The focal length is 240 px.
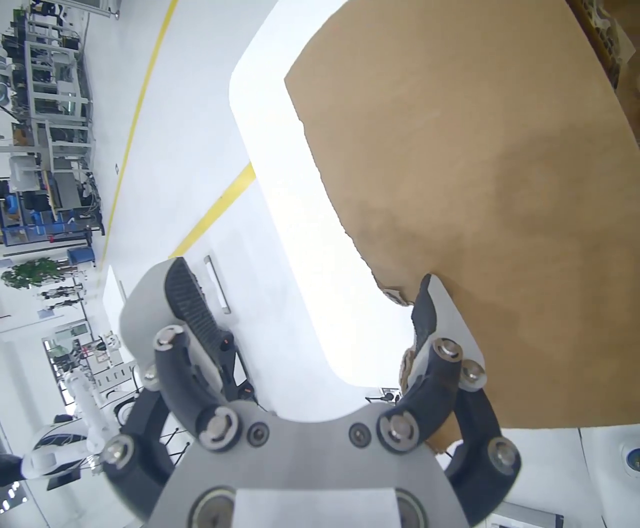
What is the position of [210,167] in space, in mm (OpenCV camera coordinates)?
(-673, -656, 1581)

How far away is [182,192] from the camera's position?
1912 millimetres

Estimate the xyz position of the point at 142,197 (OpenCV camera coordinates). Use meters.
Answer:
(-1.824, -0.732, 2.509)

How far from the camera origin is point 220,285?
5.983 ft

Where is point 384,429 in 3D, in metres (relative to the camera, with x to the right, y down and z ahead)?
(0.018, 0.040, 0.056)

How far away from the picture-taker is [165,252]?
2.40 metres

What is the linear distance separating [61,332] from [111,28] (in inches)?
228.48

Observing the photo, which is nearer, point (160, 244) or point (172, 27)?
point (172, 27)

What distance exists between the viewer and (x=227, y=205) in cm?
155.4

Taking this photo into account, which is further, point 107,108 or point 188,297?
point 107,108

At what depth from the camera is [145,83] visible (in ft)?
6.33

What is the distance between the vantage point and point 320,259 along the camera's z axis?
37.9 centimetres

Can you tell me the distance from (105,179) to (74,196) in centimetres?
105.0

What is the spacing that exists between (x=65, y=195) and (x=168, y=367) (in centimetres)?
553.9

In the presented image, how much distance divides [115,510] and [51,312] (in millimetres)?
4229

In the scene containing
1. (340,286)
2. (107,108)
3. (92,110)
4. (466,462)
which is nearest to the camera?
(466,462)

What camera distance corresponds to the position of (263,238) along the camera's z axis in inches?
54.90

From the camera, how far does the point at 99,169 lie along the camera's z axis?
3421mm

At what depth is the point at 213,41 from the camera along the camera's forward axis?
1298mm

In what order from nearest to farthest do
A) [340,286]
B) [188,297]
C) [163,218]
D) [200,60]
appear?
[188,297] → [340,286] → [200,60] → [163,218]

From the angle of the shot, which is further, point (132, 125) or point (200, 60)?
point (132, 125)

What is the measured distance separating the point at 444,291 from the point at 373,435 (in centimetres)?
7.2

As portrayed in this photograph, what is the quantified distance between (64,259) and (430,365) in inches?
273.98
